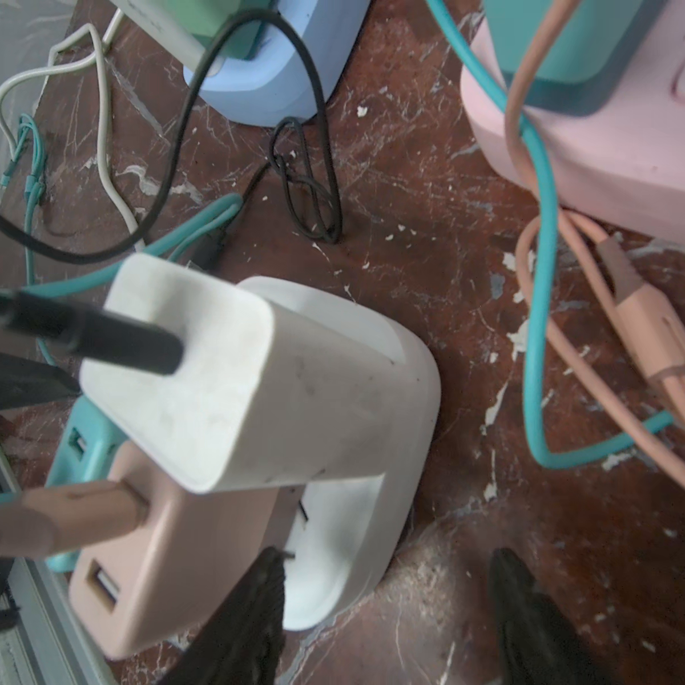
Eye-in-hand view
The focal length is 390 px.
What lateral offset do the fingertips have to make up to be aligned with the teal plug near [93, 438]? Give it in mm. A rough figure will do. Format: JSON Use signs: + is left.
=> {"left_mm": 74}
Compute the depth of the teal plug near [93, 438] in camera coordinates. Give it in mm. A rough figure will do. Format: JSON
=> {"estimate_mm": 100}
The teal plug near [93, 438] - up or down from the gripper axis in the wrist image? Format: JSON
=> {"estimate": "up"}
